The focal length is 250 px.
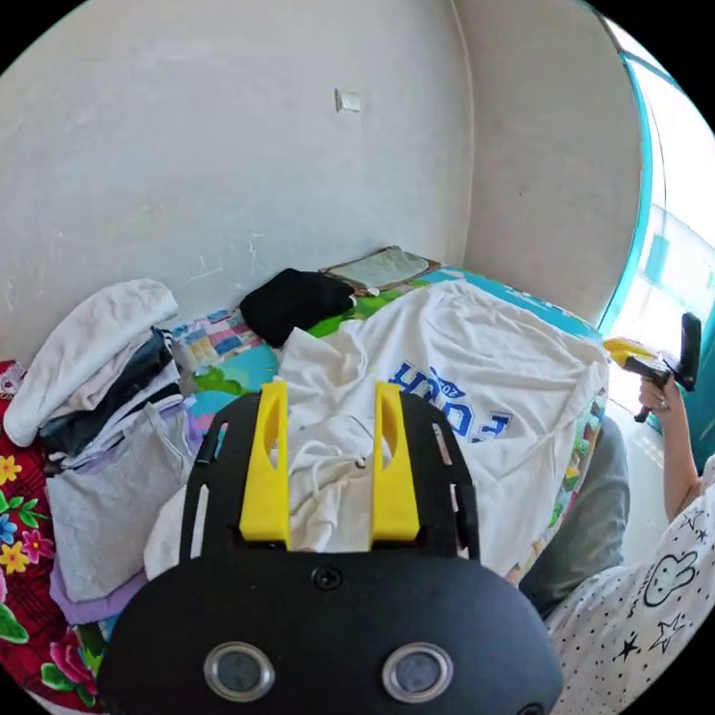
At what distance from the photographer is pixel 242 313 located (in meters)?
0.772

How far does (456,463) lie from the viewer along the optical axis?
7.8cm

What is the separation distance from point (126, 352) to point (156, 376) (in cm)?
8.6

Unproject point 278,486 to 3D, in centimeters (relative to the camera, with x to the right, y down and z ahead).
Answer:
(-2.3, 3.9, 6.7)

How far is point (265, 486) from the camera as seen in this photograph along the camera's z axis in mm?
66

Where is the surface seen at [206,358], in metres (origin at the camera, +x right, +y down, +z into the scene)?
(-0.404, -0.003, 0.602)

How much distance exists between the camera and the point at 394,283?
0.880 meters

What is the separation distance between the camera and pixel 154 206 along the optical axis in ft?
1.639

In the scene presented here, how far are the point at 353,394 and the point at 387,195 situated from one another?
102.0 cm

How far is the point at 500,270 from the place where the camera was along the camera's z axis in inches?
61.58

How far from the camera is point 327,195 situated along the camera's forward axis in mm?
860

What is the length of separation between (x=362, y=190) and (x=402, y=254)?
12.90 inches

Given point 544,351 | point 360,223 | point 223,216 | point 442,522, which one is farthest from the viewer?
point 360,223

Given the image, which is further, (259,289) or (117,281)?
(259,289)

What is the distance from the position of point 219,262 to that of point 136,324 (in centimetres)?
46.2

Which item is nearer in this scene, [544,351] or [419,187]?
[544,351]

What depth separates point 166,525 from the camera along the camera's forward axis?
198 mm

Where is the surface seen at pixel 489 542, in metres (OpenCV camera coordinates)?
(0.185, 0.241, 0.256)

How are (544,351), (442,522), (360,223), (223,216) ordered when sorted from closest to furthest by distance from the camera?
(442,522)
(544,351)
(223,216)
(360,223)

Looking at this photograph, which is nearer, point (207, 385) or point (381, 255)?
point (207, 385)

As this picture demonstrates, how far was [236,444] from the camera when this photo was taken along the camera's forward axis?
79 mm

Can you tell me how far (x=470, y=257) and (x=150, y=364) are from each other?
6.345 feet

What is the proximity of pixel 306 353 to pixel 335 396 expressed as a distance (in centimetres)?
13.4
